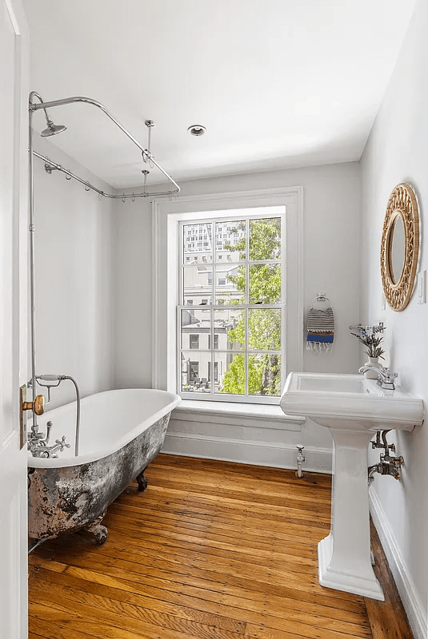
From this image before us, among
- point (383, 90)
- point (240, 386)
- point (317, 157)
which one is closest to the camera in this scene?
point (383, 90)

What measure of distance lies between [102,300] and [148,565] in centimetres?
225

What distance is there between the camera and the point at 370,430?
1748 mm

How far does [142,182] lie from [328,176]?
5.46ft

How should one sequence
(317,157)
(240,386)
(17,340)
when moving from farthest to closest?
(240,386), (317,157), (17,340)

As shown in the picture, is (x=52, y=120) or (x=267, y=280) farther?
(x=267, y=280)

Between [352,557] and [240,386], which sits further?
[240,386]

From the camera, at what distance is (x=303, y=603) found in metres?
1.69

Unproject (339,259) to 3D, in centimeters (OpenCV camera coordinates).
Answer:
(102, -48, 311)

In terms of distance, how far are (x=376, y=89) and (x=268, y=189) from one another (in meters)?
1.22

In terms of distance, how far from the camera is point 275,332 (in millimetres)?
3482

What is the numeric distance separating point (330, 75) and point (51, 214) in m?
2.04

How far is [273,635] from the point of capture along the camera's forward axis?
1521mm

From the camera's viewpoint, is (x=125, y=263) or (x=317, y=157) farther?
(x=125, y=263)

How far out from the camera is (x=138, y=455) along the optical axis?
7.86 ft

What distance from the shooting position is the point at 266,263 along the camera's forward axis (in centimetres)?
350

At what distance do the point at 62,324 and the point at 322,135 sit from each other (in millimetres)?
2342

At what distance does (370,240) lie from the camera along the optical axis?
264 cm

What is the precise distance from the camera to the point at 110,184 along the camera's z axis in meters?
3.64

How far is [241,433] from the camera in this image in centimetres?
328

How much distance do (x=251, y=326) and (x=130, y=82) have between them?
2149 mm

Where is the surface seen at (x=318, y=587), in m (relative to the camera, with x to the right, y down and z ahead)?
(0.48, 1.25, 1.79)

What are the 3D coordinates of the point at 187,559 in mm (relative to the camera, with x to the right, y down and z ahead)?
(-137, 1248, 1999)
